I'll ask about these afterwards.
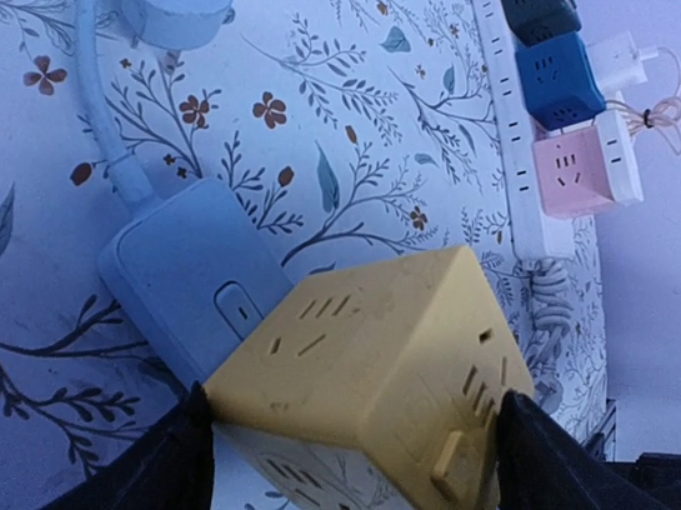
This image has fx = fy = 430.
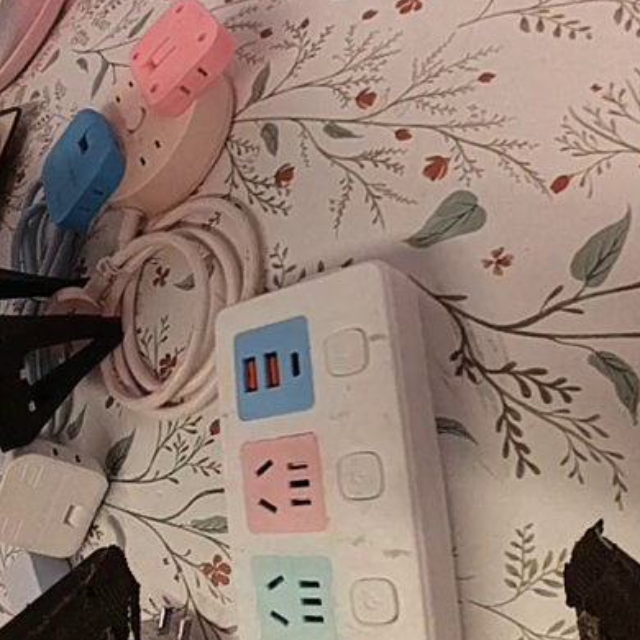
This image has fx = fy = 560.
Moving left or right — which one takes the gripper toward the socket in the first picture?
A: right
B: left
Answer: A: right
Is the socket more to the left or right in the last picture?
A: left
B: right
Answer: A: left
